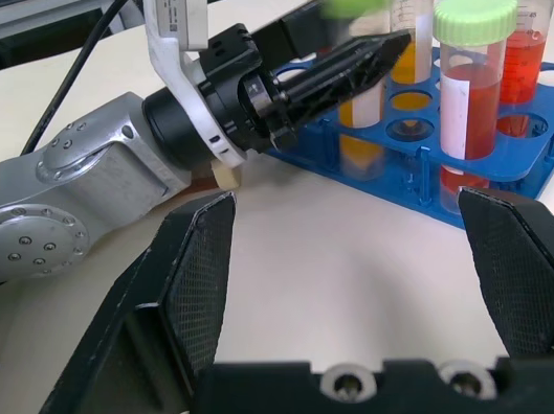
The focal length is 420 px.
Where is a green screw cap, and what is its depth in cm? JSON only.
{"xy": [474, 17], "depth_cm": 16.4}
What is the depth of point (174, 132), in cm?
21.5
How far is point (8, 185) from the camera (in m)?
0.200
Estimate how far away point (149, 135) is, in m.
0.212
